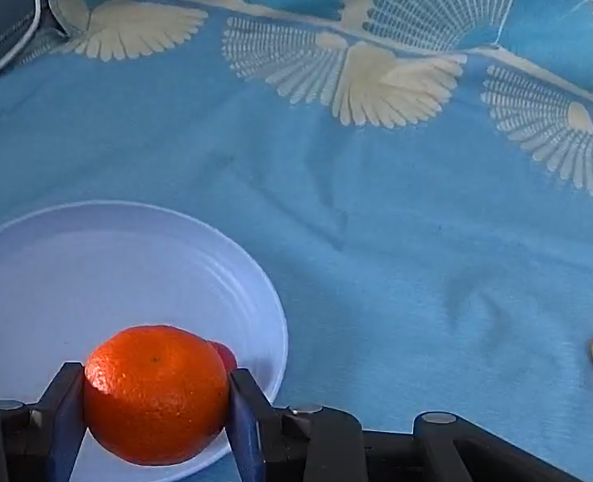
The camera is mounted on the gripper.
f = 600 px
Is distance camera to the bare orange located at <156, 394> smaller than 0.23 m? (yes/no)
yes

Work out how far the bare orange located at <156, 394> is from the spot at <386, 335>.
0.257 m

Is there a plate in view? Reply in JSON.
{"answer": "yes"}

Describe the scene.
A black gripper holds an orange citrus fruit over a pale blue-purple plate, with a bit of something red just behind the fruit. The plate rests on a blue cloth decorated with pale fan-shaped patterns along the top.

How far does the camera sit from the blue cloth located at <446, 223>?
0.443 m

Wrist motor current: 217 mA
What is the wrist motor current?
217 mA

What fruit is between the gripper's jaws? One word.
Orange

